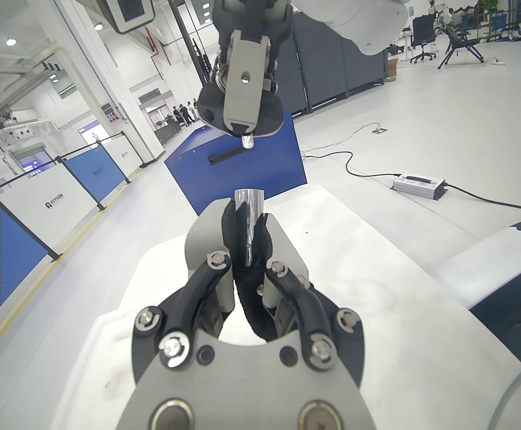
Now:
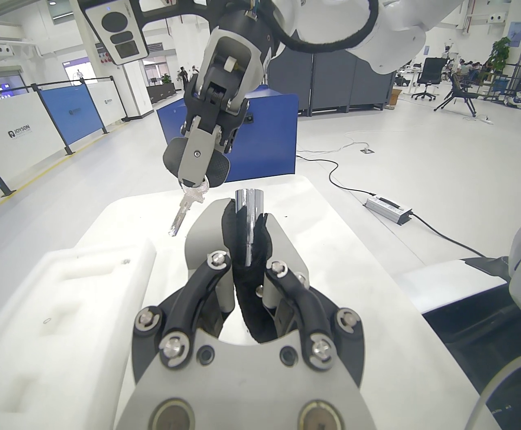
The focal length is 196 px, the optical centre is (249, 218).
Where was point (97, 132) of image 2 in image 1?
[121, 184]
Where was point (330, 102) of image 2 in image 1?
[328, 93]
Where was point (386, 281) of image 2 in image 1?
[428, 285]
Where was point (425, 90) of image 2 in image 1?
[423, 51]
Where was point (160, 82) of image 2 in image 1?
[165, 123]
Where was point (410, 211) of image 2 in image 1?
[444, 182]
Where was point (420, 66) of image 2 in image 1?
[409, 29]
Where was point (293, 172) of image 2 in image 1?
[305, 181]
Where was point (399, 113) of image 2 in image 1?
[402, 82]
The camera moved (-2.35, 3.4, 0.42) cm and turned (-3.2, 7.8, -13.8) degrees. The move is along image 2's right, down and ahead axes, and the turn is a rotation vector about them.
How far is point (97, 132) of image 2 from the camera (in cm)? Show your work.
In image 1: (121, 184)
Lens distortion: too large to triangulate
Estimated depth ≈ 433.7 cm
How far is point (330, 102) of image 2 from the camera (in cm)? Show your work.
In image 1: (328, 93)
Lens distortion: small
With the camera's turn undone = (328, 93) rotated by (3.2, -7.8, 13.8) degrees = (328, 104)
Parallax in x = 328 - 330 = -2 px, too small to triangulate
Estimated depth ≈ 372.8 cm
